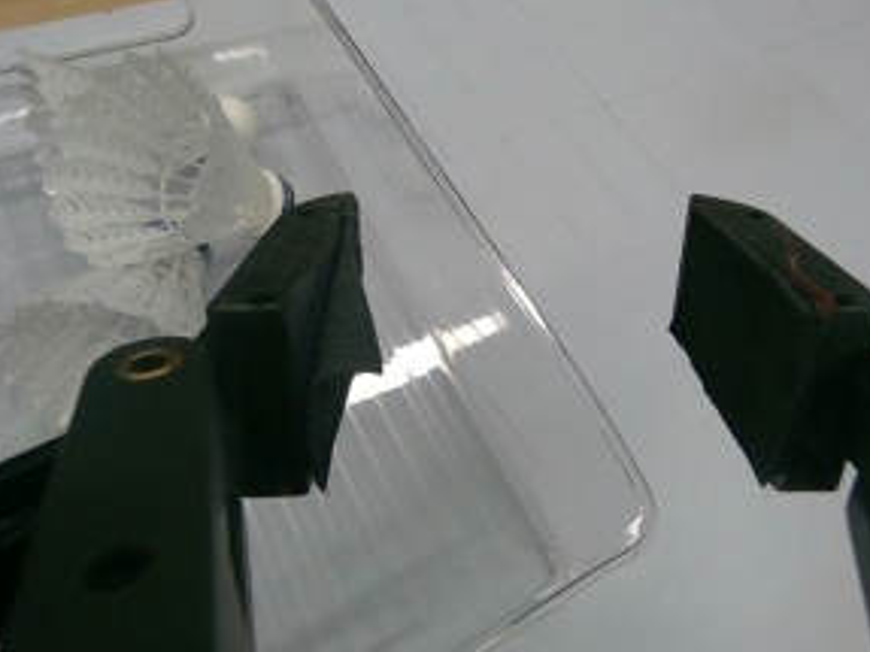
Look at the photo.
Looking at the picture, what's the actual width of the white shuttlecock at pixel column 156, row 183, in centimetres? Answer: 5.8
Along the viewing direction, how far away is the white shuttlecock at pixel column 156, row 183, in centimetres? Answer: 22.2
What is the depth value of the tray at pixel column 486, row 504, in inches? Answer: 8.6
